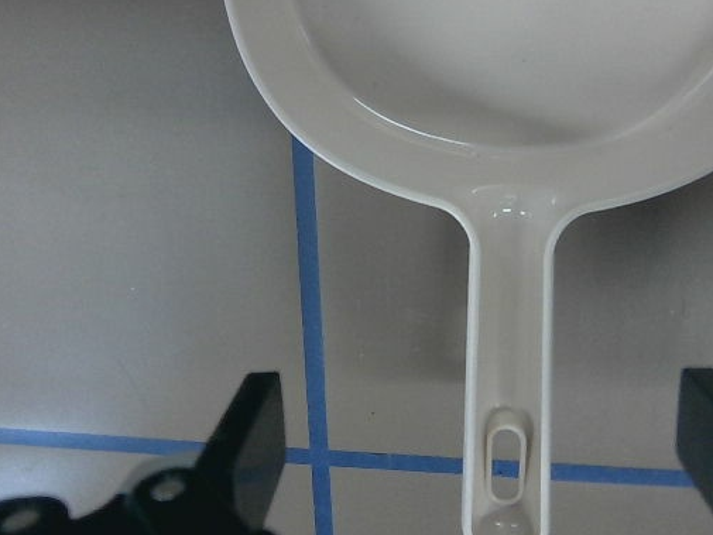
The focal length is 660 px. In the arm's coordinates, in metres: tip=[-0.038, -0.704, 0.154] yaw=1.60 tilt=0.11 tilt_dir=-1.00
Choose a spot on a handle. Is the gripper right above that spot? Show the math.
Handle: at (513, 237)
Going straight down, the gripper lands at: (492, 253)
Error right in the picture ≈ 0.008 m
Error up in the picture ≈ 0.005 m
Picture right, in the arm's axes = (cos(yaw), sin(yaw)) = (cos(1.60), sin(1.60)) = (-0.029, 1.000)
Picture up, in the arm's axes = (-sin(yaw), cos(yaw)) = (-1.000, -0.029)
Move = error right * picture right + error up * picture up = 0.008 * (-0.029, 1.000) + 0.005 * (-1.000, -0.029) = (-0.005, 0.008) m
Target = tip + move = (-0.038, -0.704) + (-0.005, 0.008) = (-0.043, -0.696) m
Length of the move = sqrt((-0.005)^2 + 0.008^2) = 0.009 m
Lined up (within 0.02 m)? 0.009 < 0.02, so yes
